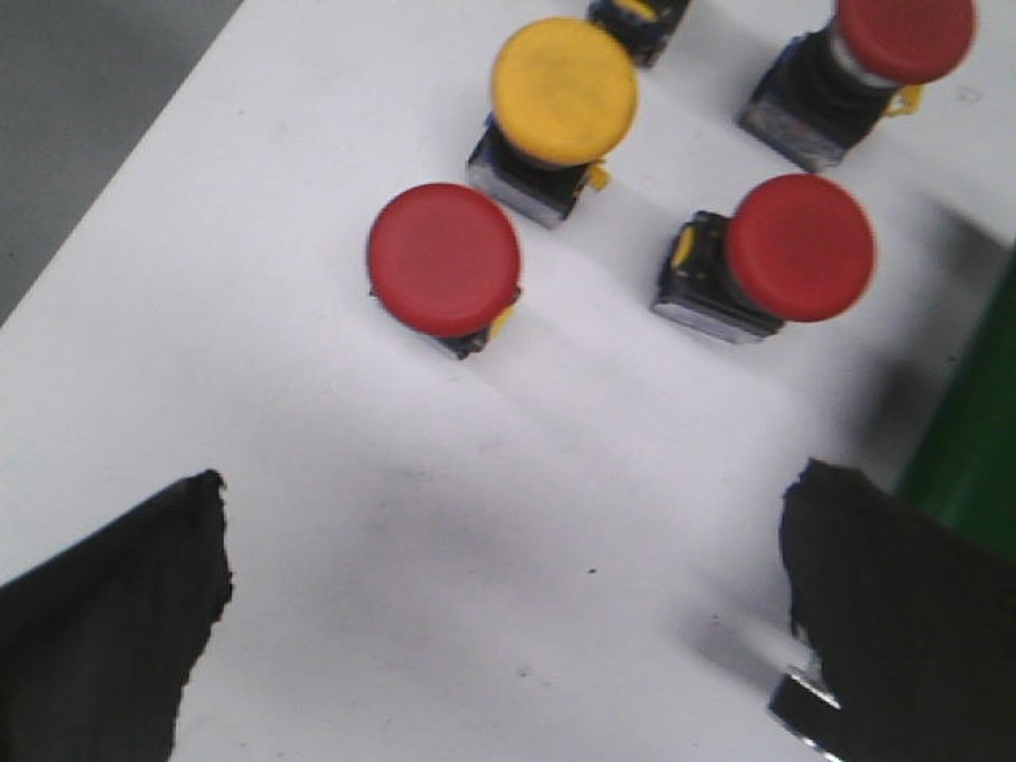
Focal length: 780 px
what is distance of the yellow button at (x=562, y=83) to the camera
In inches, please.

8 in

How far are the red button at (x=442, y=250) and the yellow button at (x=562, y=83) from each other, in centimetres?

5 cm

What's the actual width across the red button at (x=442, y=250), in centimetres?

4 cm

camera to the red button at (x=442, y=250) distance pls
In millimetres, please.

189 mm

